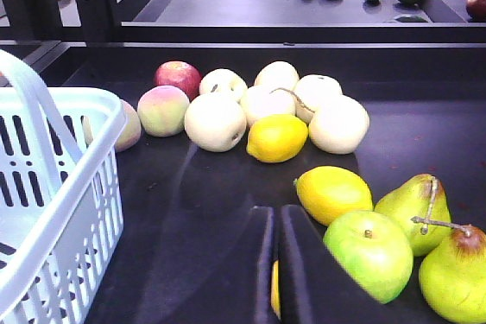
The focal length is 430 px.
**Should you shift left or right to be lined up with the green apple at (365, 240)?**
Right

**Should you shift left or right to be lined up with the lemon at (331, 192)?**
Right

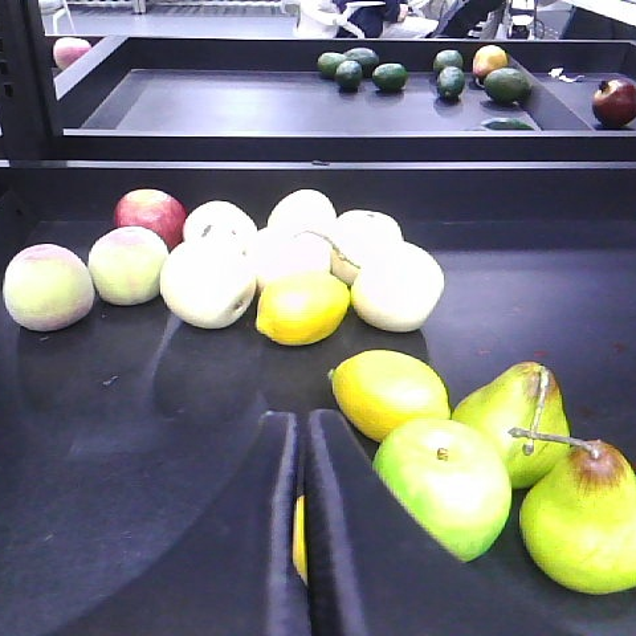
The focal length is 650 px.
**Should you shift left or right to be lined up with the lemon at (384, 387)?**
Right

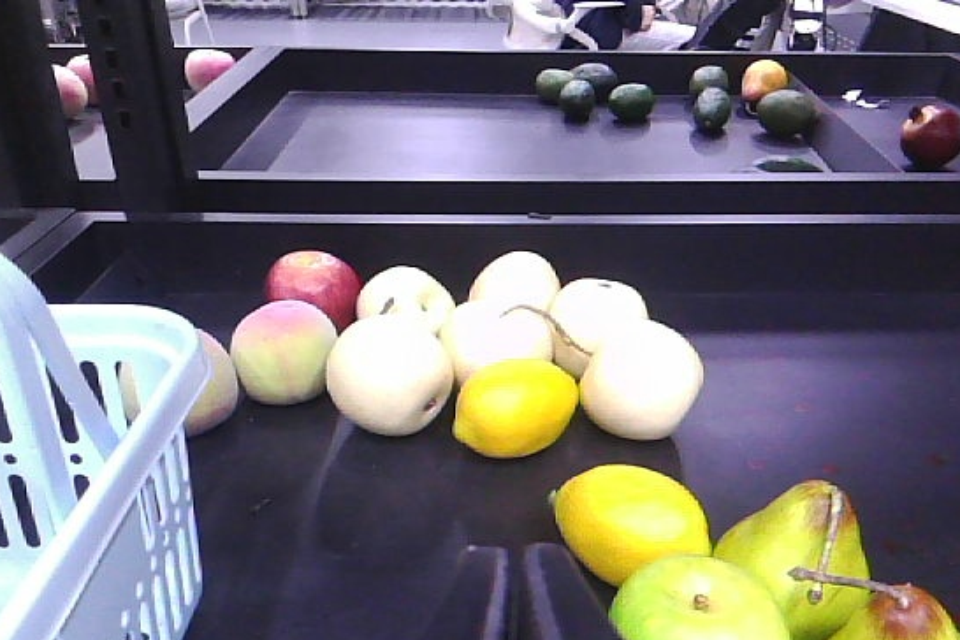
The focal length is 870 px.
**Should you shift left or right to be lined up with the basket at (74, 531)?**
Left

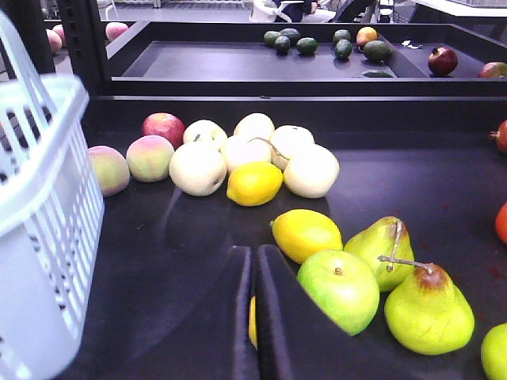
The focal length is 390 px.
**Should you shift left or right to be lined up with the green apple at (493, 348)?**
Right

